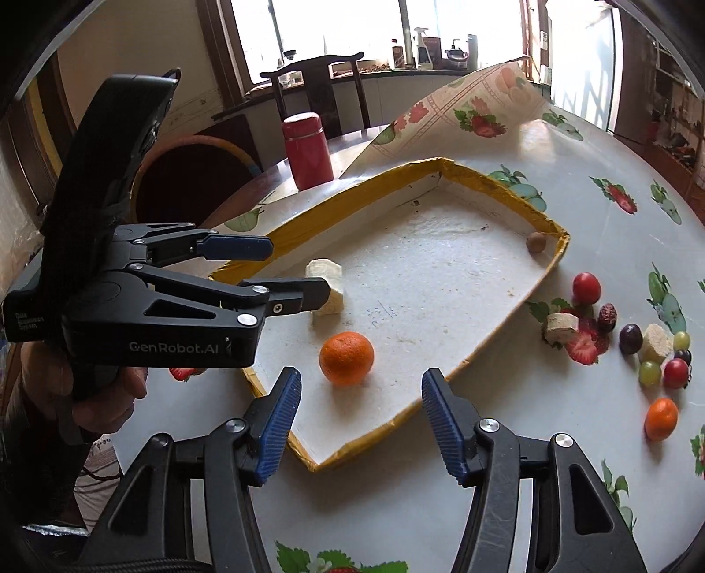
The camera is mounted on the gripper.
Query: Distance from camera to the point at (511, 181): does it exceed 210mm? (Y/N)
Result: Y
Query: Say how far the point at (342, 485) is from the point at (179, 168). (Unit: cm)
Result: 142.3cm
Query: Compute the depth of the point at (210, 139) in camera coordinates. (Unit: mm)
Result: 938mm
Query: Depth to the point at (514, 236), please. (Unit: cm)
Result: 25.2cm
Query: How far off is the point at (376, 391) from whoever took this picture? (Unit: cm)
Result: 17.7cm
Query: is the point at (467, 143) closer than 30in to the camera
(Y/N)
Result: Y
